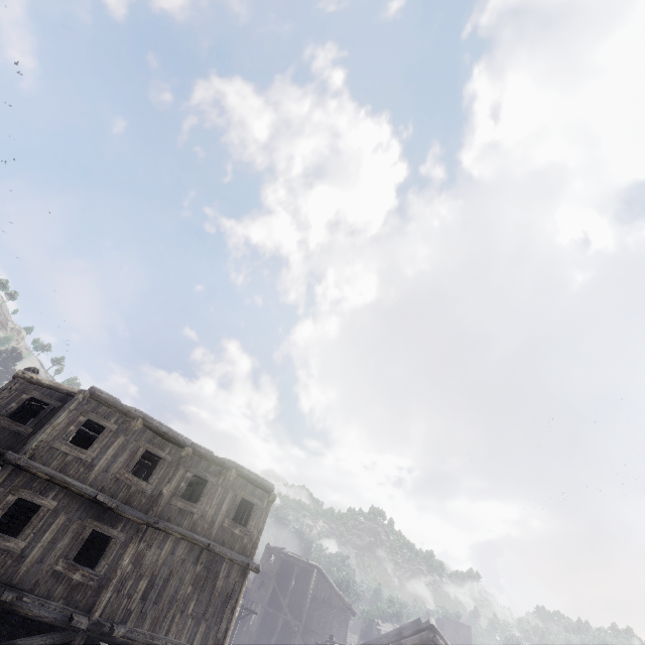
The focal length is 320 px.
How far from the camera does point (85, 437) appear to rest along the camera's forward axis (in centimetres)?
1702

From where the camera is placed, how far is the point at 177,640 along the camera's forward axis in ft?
35.4

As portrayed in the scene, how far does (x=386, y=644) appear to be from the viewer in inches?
773

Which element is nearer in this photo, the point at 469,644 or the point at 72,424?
the point at 72,424

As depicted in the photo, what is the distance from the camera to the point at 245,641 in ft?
132

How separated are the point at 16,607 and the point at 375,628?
44.1m

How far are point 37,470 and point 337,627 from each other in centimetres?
4270

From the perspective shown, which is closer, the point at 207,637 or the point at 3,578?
the point at 3,578

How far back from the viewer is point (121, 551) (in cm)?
1083

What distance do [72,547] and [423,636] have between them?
16793mm

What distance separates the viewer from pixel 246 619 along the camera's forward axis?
4006 centimetres

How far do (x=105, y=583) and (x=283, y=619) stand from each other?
38.6 meters

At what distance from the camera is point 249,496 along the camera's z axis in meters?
14.0

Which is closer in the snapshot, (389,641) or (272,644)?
(389,641)

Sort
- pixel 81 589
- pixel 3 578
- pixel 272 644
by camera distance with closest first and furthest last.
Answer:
pixel 3 578
pixel 81 589
pixel 272 644

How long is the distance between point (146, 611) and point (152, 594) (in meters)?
0.43

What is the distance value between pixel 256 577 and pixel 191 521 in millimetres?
35784

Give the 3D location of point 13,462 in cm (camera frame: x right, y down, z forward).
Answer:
(-947, 428, 989)

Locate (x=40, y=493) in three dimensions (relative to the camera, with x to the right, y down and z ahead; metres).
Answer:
(-8.93, 5.42, 10.23)

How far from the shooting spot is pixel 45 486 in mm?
10367

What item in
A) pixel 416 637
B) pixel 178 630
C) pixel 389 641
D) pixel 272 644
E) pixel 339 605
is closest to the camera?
pixel 178 630

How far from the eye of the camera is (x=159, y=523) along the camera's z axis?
1147cm

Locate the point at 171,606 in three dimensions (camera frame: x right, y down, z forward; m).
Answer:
(-5.16, 9.71, 11.04)
